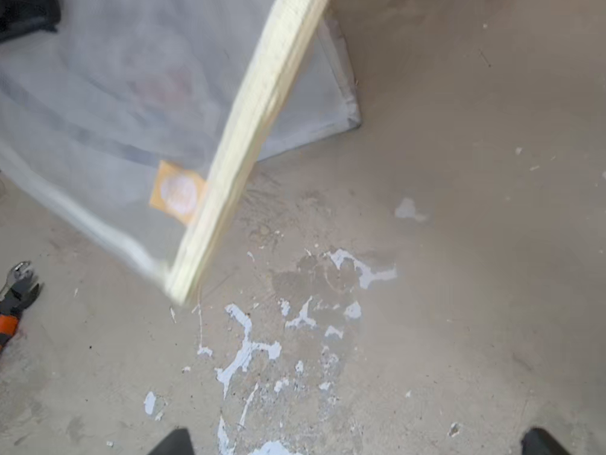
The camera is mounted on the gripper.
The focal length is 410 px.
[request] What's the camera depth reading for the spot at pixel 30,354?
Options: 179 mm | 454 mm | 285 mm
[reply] 454 mm
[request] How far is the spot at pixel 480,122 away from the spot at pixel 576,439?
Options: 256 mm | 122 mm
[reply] 256 mm
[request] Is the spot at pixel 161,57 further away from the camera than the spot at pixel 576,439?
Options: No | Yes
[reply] No
